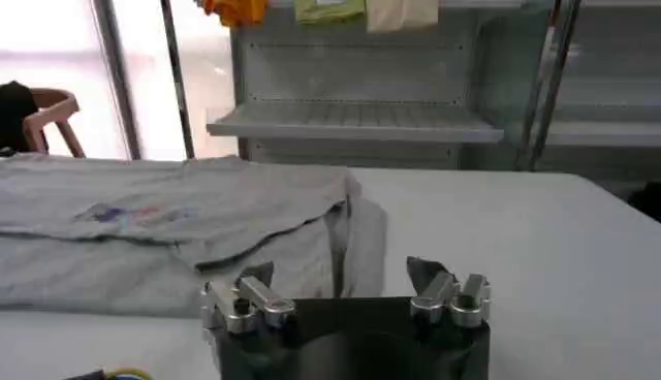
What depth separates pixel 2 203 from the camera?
0.443 m
